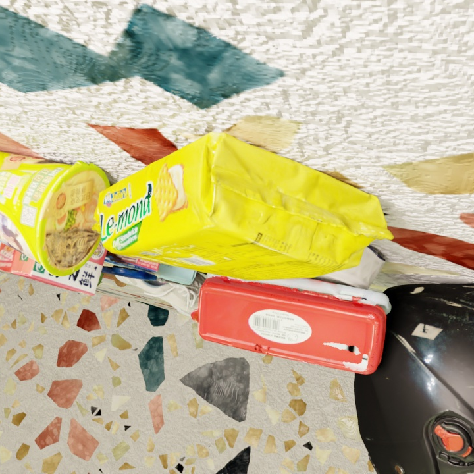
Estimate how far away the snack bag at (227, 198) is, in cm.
51.5
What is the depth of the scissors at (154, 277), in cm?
88.6
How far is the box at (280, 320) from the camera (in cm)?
67.5
